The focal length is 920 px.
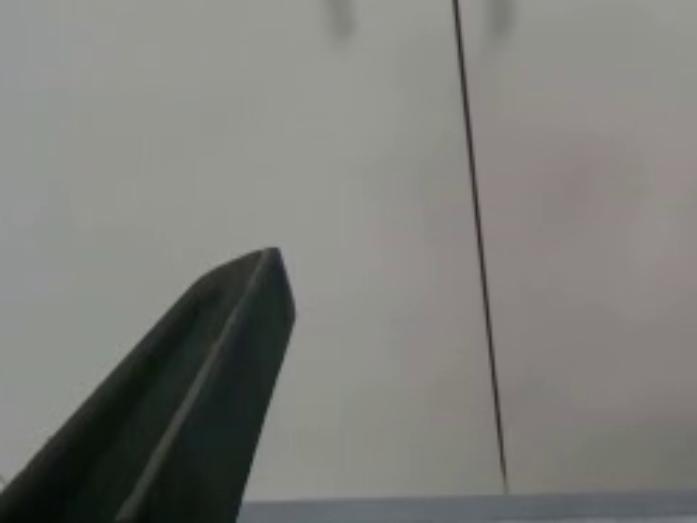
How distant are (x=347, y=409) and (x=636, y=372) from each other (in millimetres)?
201

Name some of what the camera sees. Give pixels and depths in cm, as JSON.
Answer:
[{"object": "cabinet doors", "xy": [481, 82], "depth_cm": 47.2}]

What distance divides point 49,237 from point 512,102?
280mm

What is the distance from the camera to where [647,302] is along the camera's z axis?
0.55 m

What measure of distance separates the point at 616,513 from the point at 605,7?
0.50m

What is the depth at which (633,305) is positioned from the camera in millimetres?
556

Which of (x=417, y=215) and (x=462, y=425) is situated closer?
(x=417, y=215)

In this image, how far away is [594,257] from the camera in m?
0.54

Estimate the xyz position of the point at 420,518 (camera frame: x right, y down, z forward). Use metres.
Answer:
(0.064, 0.229, 0.811)

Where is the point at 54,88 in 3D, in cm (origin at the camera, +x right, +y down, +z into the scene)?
(-14.3, -8.6, 51.1)

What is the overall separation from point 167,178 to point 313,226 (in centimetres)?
8.1

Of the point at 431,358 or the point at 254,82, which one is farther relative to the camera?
the point at 431,358

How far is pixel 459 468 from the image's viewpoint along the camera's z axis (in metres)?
0.67

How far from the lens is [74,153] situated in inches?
21.06

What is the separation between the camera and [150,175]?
0.54m

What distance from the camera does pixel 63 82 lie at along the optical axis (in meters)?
0.51

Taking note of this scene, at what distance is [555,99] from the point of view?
1.550 feet

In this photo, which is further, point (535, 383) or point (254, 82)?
point (535, 383)
